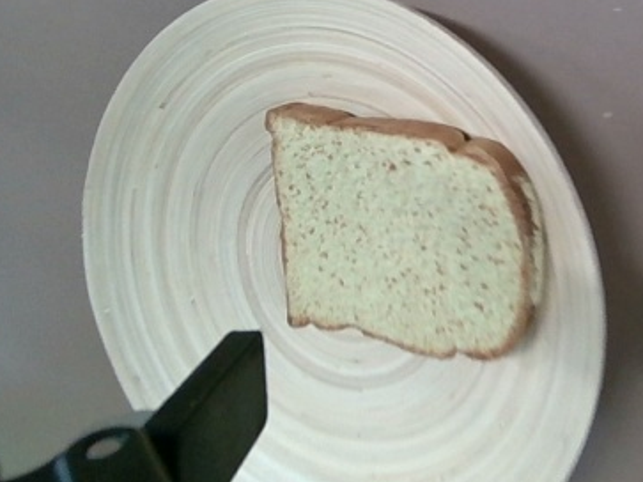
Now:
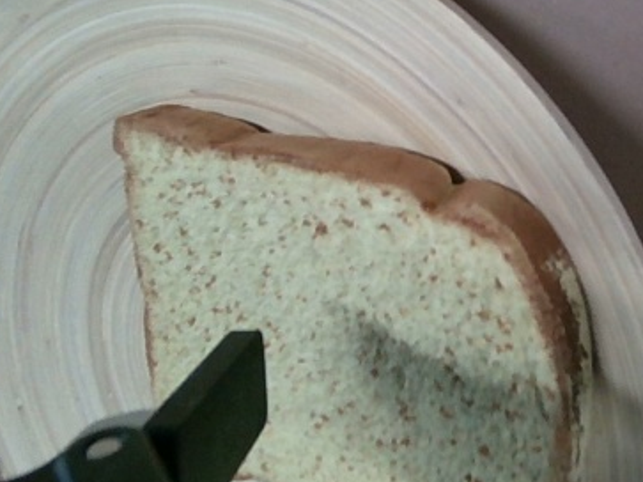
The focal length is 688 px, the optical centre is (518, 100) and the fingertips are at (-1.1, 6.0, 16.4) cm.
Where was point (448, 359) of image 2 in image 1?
[464, 234]
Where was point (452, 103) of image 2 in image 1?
[464, 96]
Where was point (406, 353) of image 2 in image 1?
[441, 234]
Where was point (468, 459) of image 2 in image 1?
[475, 292]
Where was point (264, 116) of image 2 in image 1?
[353, 107]
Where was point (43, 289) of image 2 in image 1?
[208, 223]
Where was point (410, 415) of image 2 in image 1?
[443, 271]
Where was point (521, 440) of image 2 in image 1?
[503, 276]
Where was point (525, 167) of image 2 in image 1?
[505, 131]
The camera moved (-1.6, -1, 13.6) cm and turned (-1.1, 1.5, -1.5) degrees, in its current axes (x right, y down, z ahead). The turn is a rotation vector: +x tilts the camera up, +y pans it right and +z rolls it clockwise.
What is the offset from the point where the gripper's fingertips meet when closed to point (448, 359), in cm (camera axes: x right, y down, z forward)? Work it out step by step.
Same point in image 1: (464, 234)
Lens distortion: small
Corrected for the turn = (464, 234) rotated by (1.1, -1.5, 1.5) degrees = (443, 219)
Parallax in y = 219 - 359 = -140 px
Pixels from centre = 219 - 100 = 119 px
Depth = (focal length · move down - pixels from centre · move ahead) / parallax = (688 · (-1) - 119 · 13.6) / (-140) = (-688 - 1618.4) / (-140) = -2306.4 / (-140) = 16.5 cm
Right of the camera = (x - centre x) · depth / focal length = (448 - 518) · 16.5 / 688 = -1.7 cm
Down from the camera = (y - centre y) · depth / focal length = (359 - 100) · 16.5 / 688 = 6.2 cm
Offset = (right, down, depth) - fingertips = (-1.7, 6.2, 16.5) - (-1.1, 6.0, 16.4) = (-0.6, 0.2, 0.1) cm
Is that point where the fingertips would close? yes
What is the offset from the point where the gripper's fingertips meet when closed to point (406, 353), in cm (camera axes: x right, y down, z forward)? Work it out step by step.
Same point in image 1: (441, 234)
Lens distortion: small
Corrected for the turn = (441, 234) rotated by (1.1, -1.5, 1.5) degrees = (420, 218)
Parallax in y = 218 - 353 = -135 px
Pixels from centre = 218 - 100 = 118 px
Depth = (focal length · move down - pixels from centre · move ahead) / parallax = (688 · (-1) - 118 · 13.6) / (-135) = (-688 - 1604.8) / (-135) = -2292.8 / (-135) = 17.0 cm
Right of the camera = (x - centre x) · depth / focal length = (406 - 518) · 17.0 / 688 = -2.8 cm
Down from the camera = (y - centre y) · depth / focal length = (353 - 100) · 17.0 / 688 = 6.3 cm
Offset = (right, down, depth) - fingertips = (-2.8, 6.3, 17.0) - (-1.1, 6.0, 16.4) = (-1.7, 0.3, 0.6) cm
Is that point where the fingertips would close? maybe
